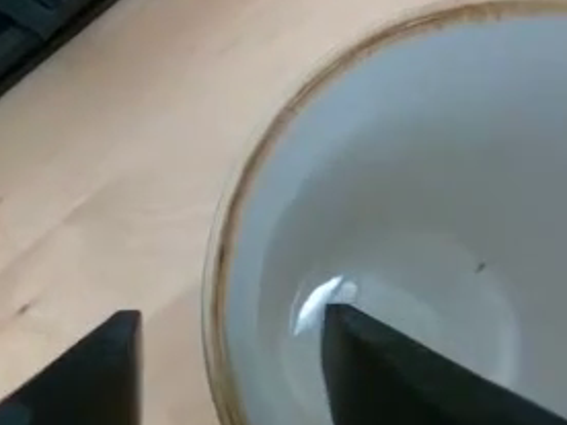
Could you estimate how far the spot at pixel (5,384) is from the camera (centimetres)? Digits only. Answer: 20.0
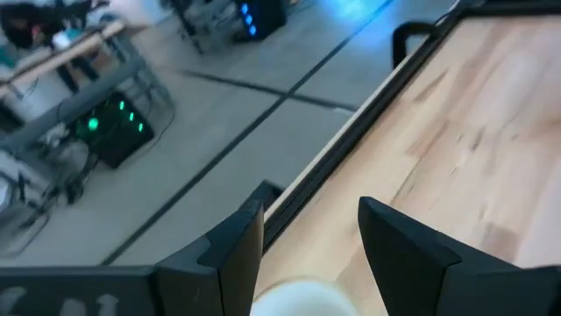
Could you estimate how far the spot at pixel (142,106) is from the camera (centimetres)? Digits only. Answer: 309.2
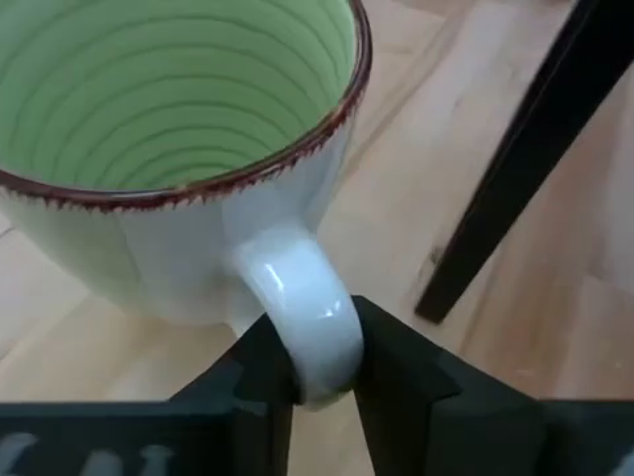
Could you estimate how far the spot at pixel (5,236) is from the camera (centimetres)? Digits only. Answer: 17.0
